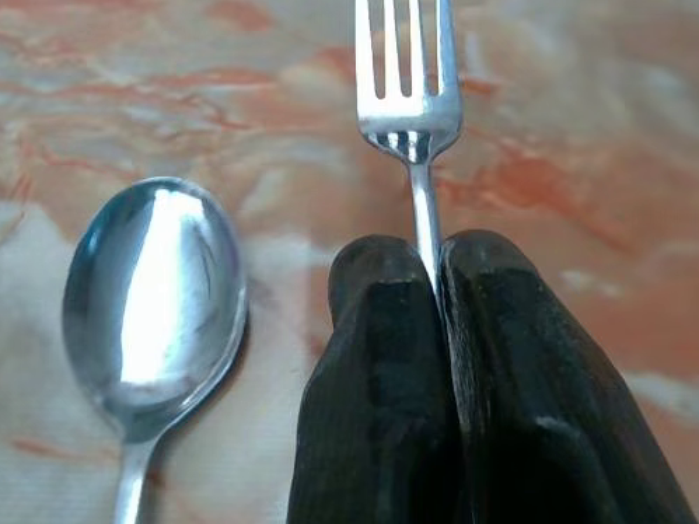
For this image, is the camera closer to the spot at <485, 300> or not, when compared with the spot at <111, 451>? yes
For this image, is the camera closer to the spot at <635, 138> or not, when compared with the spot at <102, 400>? no
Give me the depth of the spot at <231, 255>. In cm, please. About 13.1cm.
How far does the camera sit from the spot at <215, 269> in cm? Approximately 12.7cm.
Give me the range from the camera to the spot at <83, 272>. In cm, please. About 12.6cm from the camera.
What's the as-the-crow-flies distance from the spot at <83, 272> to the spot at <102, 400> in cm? Around 2.9cm.
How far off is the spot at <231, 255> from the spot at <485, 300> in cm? About 7.7cm apart.
